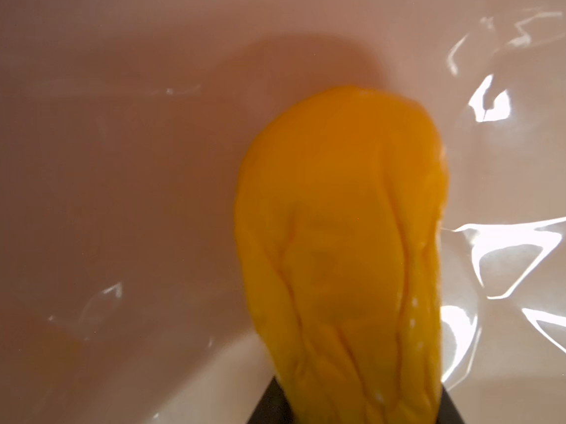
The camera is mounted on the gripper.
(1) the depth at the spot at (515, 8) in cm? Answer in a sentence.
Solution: Seen from the camera, the spot at (515, 8) lies at a depth of 6 cm.
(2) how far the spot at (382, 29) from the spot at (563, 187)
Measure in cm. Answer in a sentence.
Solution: Going straight from the spot at (382, 29) to the spot at (563, 187) covers 7 cm.
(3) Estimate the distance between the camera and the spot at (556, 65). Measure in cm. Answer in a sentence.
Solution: The camera sees the spot at (556, 65) at a depth of 7 cm.
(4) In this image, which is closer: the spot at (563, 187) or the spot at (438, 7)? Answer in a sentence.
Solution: Weighing the spot at (563, 187) against the spot at (438, 7) for camera distance, the nearer is the spot at (438, 7).
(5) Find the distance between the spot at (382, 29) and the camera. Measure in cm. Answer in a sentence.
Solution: Looking through the camera, the spot at (382, 29) is about 7 cm away.
